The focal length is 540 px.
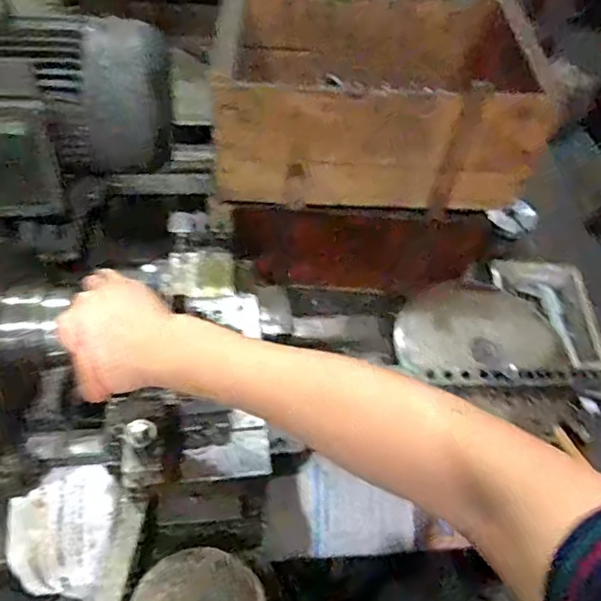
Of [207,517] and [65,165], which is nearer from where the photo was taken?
[207,517]

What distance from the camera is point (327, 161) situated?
1.912 feet

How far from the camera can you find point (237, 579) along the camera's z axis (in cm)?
40.5

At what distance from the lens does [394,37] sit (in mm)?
699

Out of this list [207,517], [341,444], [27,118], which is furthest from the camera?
[27,118]

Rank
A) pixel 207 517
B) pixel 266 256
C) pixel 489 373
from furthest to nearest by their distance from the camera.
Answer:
pixel 266 256, pixel 489 373, pixel 207 517

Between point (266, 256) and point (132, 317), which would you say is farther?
point (266, 256)

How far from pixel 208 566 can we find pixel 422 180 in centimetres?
44.5

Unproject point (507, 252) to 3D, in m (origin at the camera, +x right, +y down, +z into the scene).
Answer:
(0.314, -0.073, 0.821)

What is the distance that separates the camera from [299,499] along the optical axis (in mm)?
581

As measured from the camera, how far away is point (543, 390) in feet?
1.789

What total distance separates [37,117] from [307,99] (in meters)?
0.324

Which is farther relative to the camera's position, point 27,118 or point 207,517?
point 27,118

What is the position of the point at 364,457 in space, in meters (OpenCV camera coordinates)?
(0.037, 0.091, 0.317)

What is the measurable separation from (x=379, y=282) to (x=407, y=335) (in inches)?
7.31

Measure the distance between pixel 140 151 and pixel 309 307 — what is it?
0.315 meters

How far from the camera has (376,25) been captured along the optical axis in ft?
2.286

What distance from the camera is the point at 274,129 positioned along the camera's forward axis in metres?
0.558

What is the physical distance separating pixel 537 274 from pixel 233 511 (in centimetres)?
58.7

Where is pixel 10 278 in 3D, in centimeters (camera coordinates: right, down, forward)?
(-36.1, -2.7, 66.5)

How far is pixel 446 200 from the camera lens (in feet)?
2.072

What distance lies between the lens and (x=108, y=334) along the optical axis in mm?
380

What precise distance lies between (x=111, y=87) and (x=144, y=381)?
436 mm
